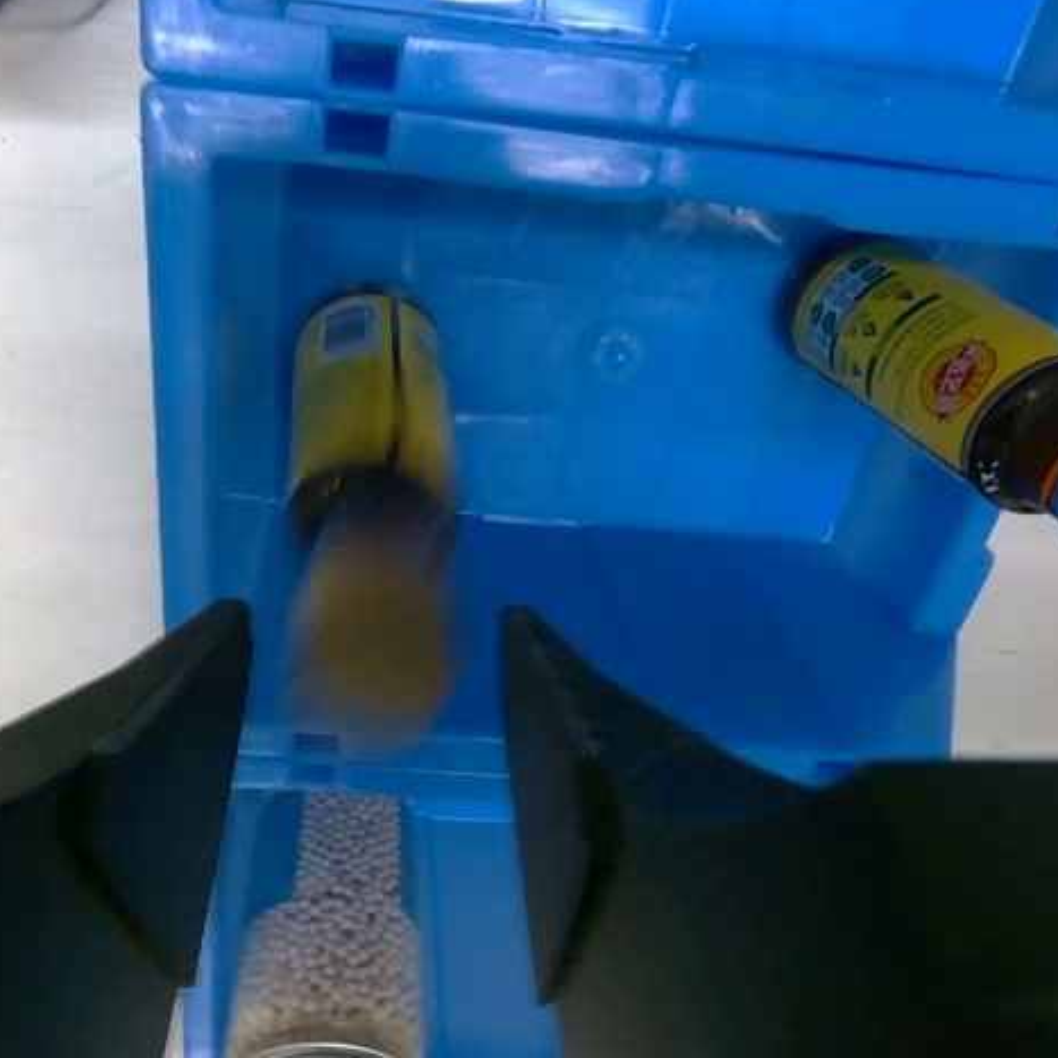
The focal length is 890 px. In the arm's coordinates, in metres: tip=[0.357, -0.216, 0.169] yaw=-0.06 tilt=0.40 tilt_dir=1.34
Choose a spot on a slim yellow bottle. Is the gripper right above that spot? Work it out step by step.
Slim yellow bottle: pixel (368, 413)
Spot straight below the gripper: (363, 504)
Error right in the image ≈ 0.002 m
Error up in the image ≈ 0.011 m
Image right, in the arm's axes = (cos(yaw), sin(yaw)) = (cos(-0.06), sin(-0.06)) = (0.998, -0.060)
Image up, in the arm's axes = (-sin(yaw), cos(yaw)) = (0.060, 0.998)
Move = error right × image right + error up × image up = 0.002 × (0.998, -0.060) + 0.011 × (0.060, 0.998) = (0.003, 0.011) m
New position = tip + move = (0.357, -0.216) + (0.003, 0.011) = (0.360, -0.205) m
Length of the move = √(0.003² + 0.011²) = 0.011 m
Lined up (within 0.02 m)? 0.011 < 0.02, so yes
